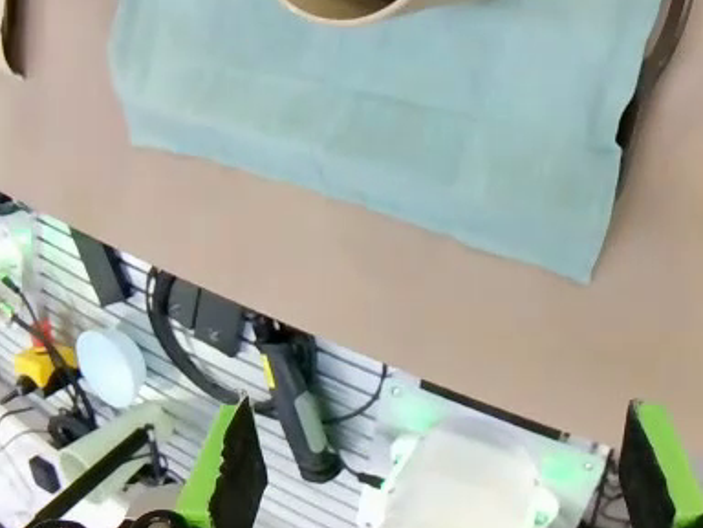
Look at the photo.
<question>Of the spot at pixel (x=204, y=151) and the spot at pixel (x=171, y=413), which lies nearer to the camera?
a. the spot at pixel (x=204, y=151) b. the spot at pixel (x=171, y=413)</question>
<answer>a. the spot at pixel (x=204, y=151)</answer>
<question>I want to know how far the spot at pixel (x=531, y=494) is from the spot at pixel (x=204, y=151).
a. 0.829 meters b. 1.528 meters c. 0.450 meters</question>
<answer>c. 0.450 meters</answer>
<question>What's the z-distance of the spot at pixel (x=410, y=369) from the camera?
a. 0.497 meters b. 0.945 meters</question>
<answer>a. 0.497 meters</answer>
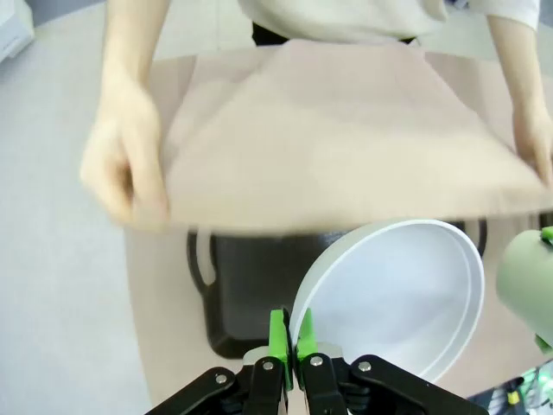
<question>Of the spot at pixel (x=462, y=70) and the white bowl located at (x=397, y=295), which lies nearer to the camera?
a. the spot at pixel (x=462, y=70) b. the white bowl located at (x=397, y=295)</question>
<answer>b. the white bowl located at (x=397, y=295)</answer>
<question>I want to know how far the spot at pixel (x=191, y=360) is from the white bowl located at (x=397, y=295).
a. 0.162 meters b. 0.350 meters</question>
<answer>b. 0.350 meters</answer>
<question>What's the z-distance of the spot at pixel (x=188, y=341) from the camera?
a. 0.803 meters b. 0.407 meters</question>
<answer>b. 0.407 meters</answer>
